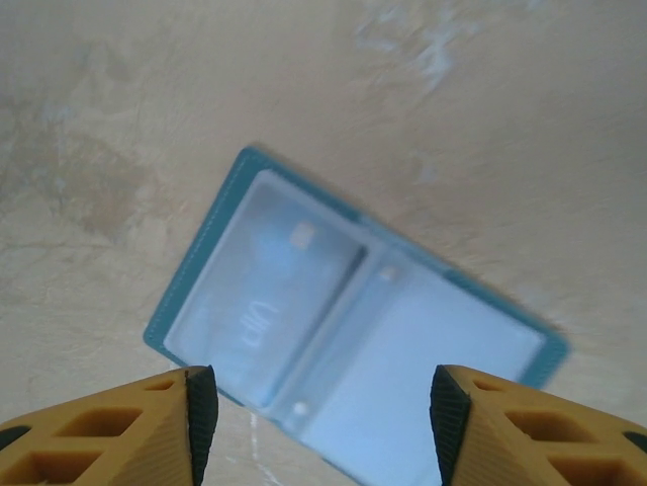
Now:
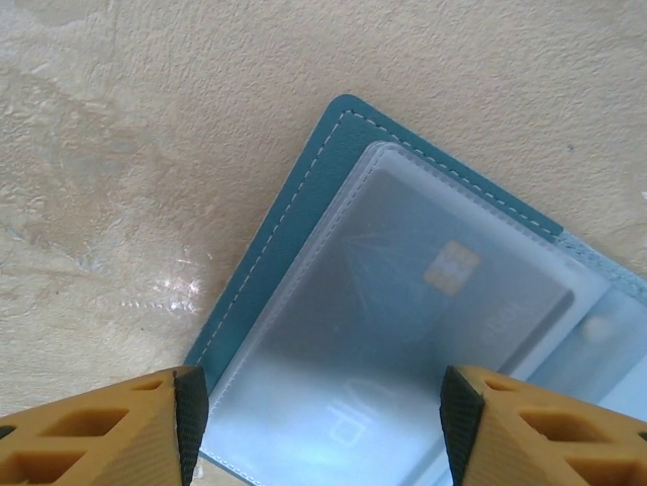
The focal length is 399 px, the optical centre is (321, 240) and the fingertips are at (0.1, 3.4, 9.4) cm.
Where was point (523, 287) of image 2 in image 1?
[341, 245]
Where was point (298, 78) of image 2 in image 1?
[227, 138]
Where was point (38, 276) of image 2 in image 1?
[86, 248]
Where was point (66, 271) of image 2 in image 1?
[102, 245]
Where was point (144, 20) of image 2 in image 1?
[152, 112]
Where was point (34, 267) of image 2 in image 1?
[84, 243]
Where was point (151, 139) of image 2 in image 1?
[152, 171]
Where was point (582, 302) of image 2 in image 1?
[375, 254]
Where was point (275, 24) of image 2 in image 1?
[217, 113]
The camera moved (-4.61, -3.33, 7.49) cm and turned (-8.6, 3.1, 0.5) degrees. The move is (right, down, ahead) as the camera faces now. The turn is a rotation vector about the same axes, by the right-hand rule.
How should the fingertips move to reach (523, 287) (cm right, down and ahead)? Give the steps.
Same point in image 1: (341, 245)
Lens distortion: small
Without the rotation = (341, 245) rotated by (8.6, -3.1, -0.5) degrees = (319, 185)
Disparity in x = 319 - 523 = -204 px
Pixels from centre = 319 - 321 = -2 px
Depth = (focal length * move right - pixels from centre * move ahead) / disparity = (399 * (-4.61) - (-2) * 7.49) / (-204) = (-1839.39 - (-14.98)) / (-204) = -1824.41 / (-204) = 8.9 cm
Right of the camera = (x - centre x) * depth / focal length = (523 - 321) * 8.9 / 399 = 4.5 cm
Down from the camera = (y - centre y) * depth / focal length = (287 - 240) * 8.9 / 399 = 1.0 cm
From the fingertips = (right, down, depth) - fingertips = (4.5, 1.0, 8.9) - (0.1, 3.4, 9.4) = (4.4, -2.4, -0.5) cm
Between the fingers? no
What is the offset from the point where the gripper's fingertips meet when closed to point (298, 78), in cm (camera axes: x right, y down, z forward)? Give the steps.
Same point in image 1: (227, 138)
Lens distortion: small
Without the rotation = (227, 138) rotated by (8.6, -3.1, -0.5) degrees = (197, 70)
Disparity in x = 197 - 298 = -101 px
Pixels from centre = 197 - 321 = -124 px
Depth = (focal length * move right - pixels from centre * move ahead) / disparity = (399 * (-4.61) - (-124) * 7.49) / (-101) = (-1839.39 - (-928.76)) / (-101) = -910.63 / (-101) = 9.0 cm
Right of the camera = (x - centre x) * depth / focal length = (298 - 321) * 9.0 / 399 = -0.5 cm
Down from the camera = (y - centre y) * depth / focal length = (78 - 240) * 9.0 / 399 = -3.7 cm
From the fingertips = (right, down, depth) - fingertips = (-0.5, -3.7, 9.0) - (0.1, 3.4, 9.4) = (-0.6, -7.1, -0.4) cm
Between the fingers? no
